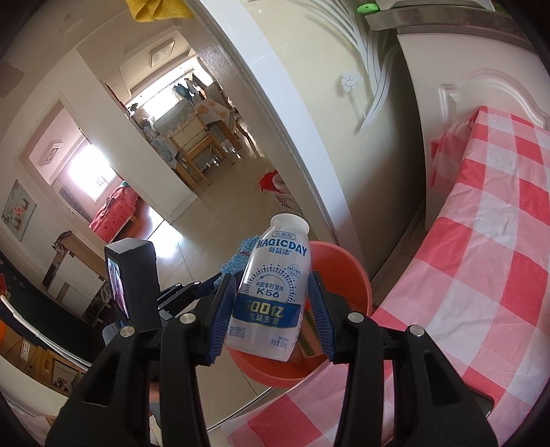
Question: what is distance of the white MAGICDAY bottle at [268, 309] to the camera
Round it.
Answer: around 10 centimeters

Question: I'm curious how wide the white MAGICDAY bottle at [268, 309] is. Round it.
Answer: around 4 centimeters

